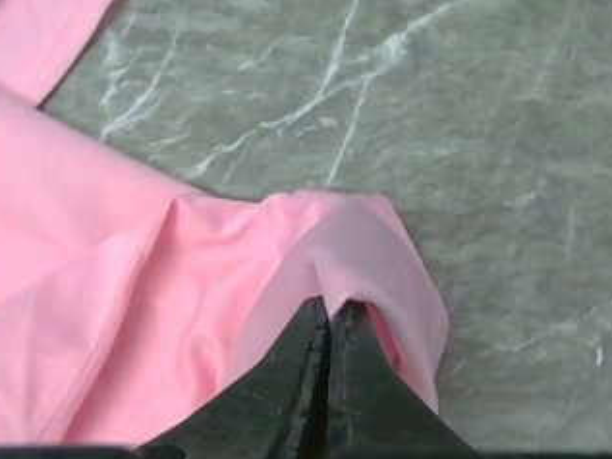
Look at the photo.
Is it the point at (427, 22) or the point at (114, 380) that's farther from the camera?
Answer:
point at (427, 22)
Is the separation between the point at (70, 209) and the camera under 50 cm? Reply YES or NO.
Answer:
YES
For this image, determine the depth of the point at (292, 87). Report lengths in cm.
Answer:
38.2
I want to know how far the point at (535, 0) is from the camera. Report lengths in cm.
Answer:
40.5
How far is the point at (296, 180) from me, looking through this camera? Report lengths in cm.
Answer:
37.0
Depth to the point at (566, 205), please. Report lengths in cm.
Answer:
37.8
